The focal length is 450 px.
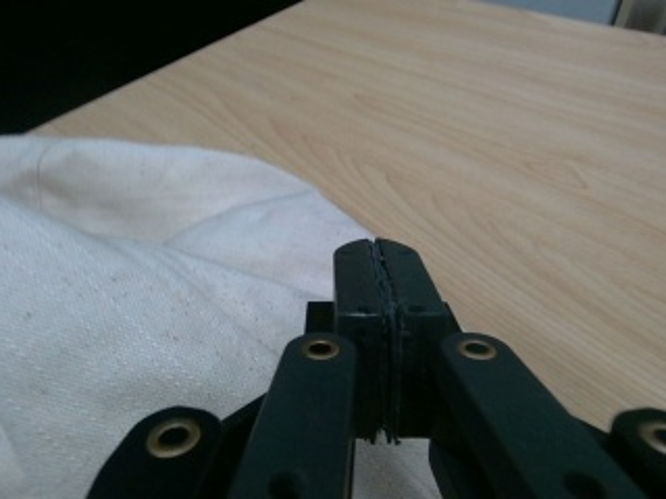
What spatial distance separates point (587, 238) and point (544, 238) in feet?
0.060

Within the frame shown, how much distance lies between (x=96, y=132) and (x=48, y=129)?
0.130 feet

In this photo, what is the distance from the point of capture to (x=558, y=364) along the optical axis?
0.159m

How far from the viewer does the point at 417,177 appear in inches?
9.31

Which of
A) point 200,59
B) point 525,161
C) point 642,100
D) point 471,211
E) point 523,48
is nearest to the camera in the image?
point 471,211

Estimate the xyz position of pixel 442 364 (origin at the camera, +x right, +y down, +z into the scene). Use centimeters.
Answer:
(1.7, 1.8, 7.1)

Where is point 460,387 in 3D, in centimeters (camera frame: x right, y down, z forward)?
(1.8, 2.0, 6.4)

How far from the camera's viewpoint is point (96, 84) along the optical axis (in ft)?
1.478

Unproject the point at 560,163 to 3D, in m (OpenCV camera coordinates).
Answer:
(0.118, -0.045, 0.233)

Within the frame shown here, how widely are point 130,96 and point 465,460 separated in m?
0.349

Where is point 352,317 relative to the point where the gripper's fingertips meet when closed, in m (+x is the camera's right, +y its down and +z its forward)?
(-0.006, 0.006, -0.032)

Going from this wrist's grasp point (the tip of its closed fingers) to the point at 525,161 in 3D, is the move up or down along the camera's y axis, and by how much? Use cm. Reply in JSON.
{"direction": "up", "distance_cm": 5.3}

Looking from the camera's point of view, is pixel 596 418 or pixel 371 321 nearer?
pixel 371 321

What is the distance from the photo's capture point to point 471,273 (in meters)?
0.191

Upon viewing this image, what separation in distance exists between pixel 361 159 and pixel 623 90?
0.171 meters

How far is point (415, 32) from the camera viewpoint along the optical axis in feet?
1.186

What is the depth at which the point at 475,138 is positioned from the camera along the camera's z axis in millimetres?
256

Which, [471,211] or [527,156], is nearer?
[471,211]

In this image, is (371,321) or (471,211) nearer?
(371,321)

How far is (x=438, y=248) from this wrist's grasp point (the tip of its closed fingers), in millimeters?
98

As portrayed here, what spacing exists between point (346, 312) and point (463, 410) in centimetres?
2.6

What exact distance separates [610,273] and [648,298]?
0.016 meters

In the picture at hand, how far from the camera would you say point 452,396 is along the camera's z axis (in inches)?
2.61

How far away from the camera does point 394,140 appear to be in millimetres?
262

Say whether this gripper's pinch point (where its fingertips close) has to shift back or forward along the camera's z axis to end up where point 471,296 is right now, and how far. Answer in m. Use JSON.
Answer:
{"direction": "forward", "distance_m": 0.071}

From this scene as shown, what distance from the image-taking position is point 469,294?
184 millimetres

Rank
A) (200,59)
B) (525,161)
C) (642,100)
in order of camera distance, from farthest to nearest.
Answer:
(200,59) → (642,100) → (525,161)
